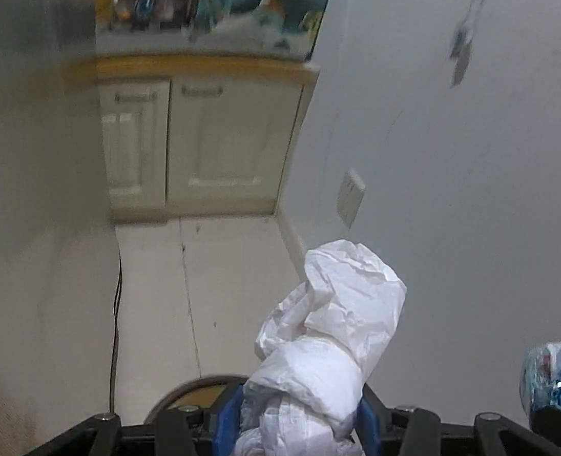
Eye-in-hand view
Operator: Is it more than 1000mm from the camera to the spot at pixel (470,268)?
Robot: no
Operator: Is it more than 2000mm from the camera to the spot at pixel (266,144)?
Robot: no
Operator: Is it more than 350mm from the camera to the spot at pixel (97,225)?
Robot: yes
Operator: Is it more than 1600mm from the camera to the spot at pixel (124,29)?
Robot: no
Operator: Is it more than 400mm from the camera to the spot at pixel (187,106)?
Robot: yes
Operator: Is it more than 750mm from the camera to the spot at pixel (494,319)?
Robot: no
